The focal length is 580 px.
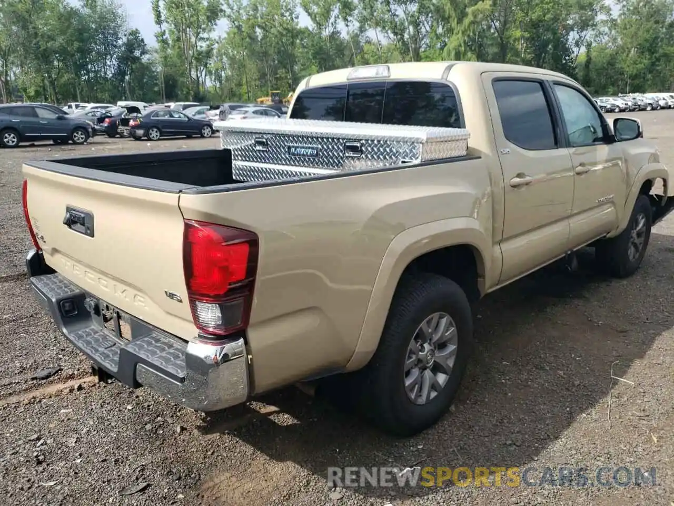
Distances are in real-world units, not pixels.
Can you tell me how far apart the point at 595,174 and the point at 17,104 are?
22051mm

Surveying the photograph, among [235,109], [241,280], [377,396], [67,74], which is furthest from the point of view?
[67,74]

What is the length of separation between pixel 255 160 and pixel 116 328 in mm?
1751

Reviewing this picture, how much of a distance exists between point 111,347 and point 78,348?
0.23m

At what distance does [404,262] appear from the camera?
2812 millimetres

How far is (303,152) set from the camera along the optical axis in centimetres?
382

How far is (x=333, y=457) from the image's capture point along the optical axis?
2.99m

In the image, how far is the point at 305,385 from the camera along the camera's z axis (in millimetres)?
2797

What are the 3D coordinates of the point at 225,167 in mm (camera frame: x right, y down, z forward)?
(-839, -640, 4395)

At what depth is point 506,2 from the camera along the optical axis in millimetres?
58469

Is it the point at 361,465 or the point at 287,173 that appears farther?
the point at 287,173

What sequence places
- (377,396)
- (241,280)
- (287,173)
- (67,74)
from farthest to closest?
(67,74) → (287,173) → (377,396) → (241,280)

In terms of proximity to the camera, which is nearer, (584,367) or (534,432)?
(534,432)

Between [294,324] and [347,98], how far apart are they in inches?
94.0

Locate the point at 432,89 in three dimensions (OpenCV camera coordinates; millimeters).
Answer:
(618, -1054, 3775)

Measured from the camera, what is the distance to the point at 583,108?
4.74m

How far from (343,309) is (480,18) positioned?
57.8 m

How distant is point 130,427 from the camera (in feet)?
10.6

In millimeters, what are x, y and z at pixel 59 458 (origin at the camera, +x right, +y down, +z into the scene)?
(-1402, 1037, 2951)

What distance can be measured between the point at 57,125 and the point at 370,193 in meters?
21.8

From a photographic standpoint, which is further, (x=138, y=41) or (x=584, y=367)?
(x=138, y=41)

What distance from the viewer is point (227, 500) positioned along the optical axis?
2668 millimetres

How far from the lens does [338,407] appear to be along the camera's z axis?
10.1 feet
